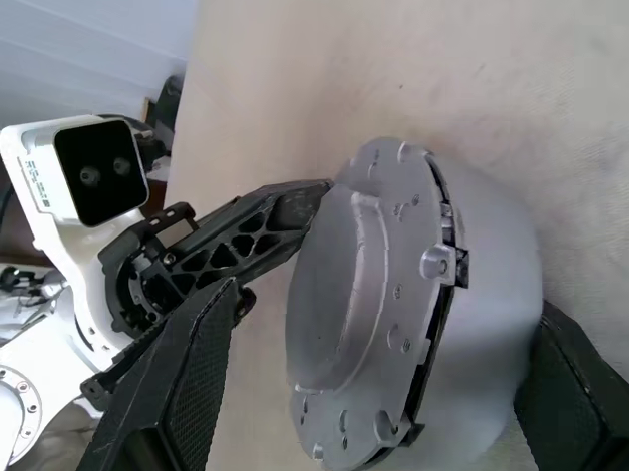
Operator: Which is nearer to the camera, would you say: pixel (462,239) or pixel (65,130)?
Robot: Pixel (462,239)
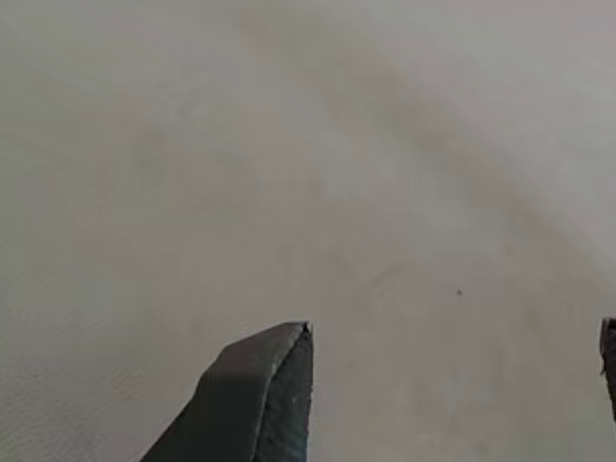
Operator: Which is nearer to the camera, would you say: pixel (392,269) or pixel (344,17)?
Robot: Pixel (392,269)
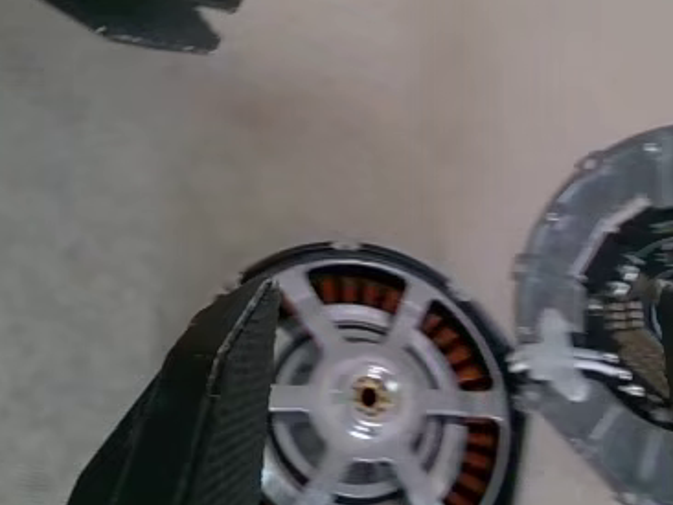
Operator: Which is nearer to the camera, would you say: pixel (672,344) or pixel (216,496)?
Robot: Pixel (216,496)
